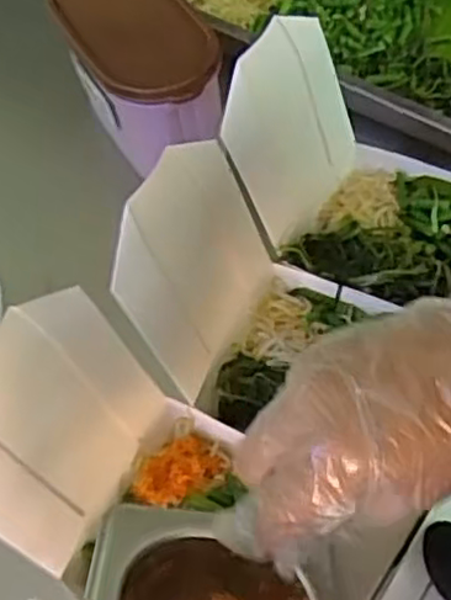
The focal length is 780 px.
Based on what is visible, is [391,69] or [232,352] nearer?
[232,352]

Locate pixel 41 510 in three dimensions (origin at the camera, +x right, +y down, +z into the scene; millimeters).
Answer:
(-97, 111, 434)

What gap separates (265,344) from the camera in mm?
536

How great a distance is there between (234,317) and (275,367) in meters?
0.043

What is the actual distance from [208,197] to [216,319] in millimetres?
83

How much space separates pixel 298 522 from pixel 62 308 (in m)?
0.172

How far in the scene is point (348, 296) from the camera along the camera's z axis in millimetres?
541

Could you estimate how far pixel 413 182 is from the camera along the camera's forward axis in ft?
1.948

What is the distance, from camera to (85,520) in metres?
0.470

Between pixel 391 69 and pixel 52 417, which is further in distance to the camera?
pixel 391 69

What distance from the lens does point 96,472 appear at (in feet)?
1.549

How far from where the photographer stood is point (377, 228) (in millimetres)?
569

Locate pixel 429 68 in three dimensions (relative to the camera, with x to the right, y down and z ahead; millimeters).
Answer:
(184, -208, 678)

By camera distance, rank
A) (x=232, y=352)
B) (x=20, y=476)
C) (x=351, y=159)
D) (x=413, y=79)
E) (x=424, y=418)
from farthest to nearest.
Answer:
(x=413, y=79) → (x=351, y=159) → (x=232, y=352) → (x=20, y=476) → (x=424, y=418)

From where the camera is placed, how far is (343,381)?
308mm

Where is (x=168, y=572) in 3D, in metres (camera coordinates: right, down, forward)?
(-0.026, 0.125, 0.375)

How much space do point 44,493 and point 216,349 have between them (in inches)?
5.58

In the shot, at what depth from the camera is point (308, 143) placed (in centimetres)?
55.1

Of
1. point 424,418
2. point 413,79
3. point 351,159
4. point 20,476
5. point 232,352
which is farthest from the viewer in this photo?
point 413,79

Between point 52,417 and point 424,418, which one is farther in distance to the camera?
point 52,417

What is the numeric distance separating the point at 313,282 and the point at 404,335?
0.233 m

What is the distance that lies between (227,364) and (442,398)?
0.244 m

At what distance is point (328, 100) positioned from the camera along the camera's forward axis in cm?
55.3
